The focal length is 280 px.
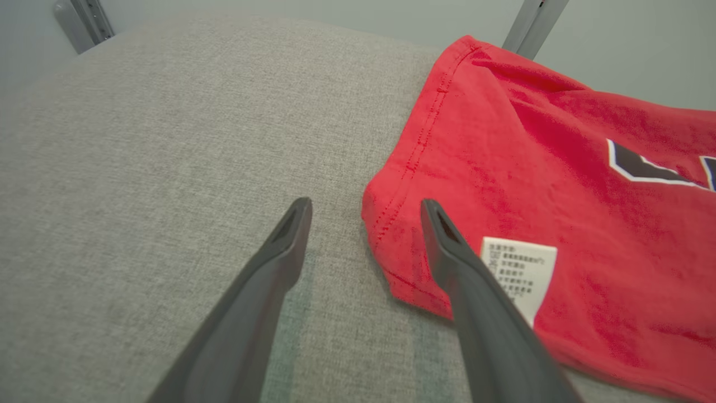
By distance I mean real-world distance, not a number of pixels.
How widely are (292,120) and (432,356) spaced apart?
0.508 ft

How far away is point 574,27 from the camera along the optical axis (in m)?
0.507

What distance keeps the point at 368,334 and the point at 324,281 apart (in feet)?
0.093

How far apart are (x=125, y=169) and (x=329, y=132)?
117 mm

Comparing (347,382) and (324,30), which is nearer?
(347,382)

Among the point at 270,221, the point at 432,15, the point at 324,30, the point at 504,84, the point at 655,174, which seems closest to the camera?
the point at 270,221

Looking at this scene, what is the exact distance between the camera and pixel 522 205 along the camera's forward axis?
5.82 inches

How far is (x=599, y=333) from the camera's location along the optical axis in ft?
0.386

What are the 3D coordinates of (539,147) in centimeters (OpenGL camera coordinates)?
(12.7, 3.1, -18.8)

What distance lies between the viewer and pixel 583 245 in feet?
0.461

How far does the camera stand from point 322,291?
11.7cm

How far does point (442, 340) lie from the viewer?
4.35 inches

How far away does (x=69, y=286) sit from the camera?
107 millimetres

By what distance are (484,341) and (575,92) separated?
0.249 meters

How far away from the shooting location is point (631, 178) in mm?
157

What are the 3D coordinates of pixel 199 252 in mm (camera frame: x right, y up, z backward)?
(-71, -28, -121)

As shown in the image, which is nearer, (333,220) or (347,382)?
(347,382)

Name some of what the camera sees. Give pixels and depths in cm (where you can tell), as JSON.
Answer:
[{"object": "garment", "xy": [559, 168], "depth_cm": 17.6}, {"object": "label", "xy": [520, 273]}]
